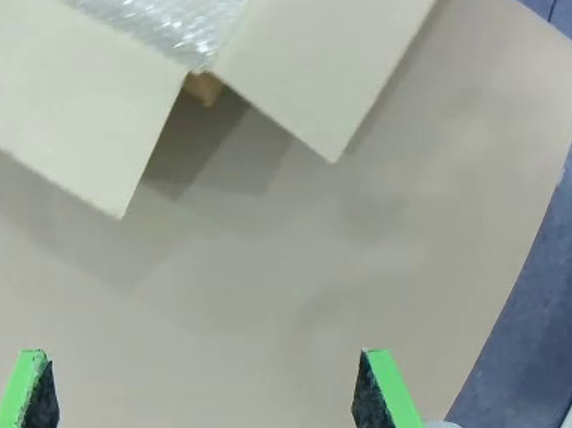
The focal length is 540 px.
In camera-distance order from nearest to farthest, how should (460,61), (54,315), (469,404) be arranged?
(54,315), (460,61), (469,404)

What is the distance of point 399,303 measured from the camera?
46.4cm

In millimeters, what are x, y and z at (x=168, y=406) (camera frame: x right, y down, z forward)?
(-100, 166, 436)

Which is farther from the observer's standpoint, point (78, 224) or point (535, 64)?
point (535, 64)

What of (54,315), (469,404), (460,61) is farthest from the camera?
(469,404)

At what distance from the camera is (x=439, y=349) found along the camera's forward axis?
46.7cm

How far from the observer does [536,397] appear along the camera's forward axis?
4.690ft

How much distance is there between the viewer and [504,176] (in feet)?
1.587

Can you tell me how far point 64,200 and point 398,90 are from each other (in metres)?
0.309

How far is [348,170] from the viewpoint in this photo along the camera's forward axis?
46.5 centimetres

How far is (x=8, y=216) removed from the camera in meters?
0.426

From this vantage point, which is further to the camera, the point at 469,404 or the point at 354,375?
the point at 469,404

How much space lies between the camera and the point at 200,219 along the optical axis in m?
0.446

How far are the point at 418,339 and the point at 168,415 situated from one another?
231mm

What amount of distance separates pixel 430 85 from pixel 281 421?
13.02 inches

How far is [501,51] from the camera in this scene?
19.38 inches

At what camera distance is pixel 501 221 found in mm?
481

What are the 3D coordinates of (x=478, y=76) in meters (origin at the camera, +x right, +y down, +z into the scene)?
(0.186, -0.132, 0.487)

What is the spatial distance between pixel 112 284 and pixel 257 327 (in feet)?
0.420

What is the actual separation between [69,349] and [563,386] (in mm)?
1509

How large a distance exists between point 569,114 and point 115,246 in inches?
18.11

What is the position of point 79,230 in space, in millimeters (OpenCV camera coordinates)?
(-174, 13, 434)

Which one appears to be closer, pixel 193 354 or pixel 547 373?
pixel 193 354
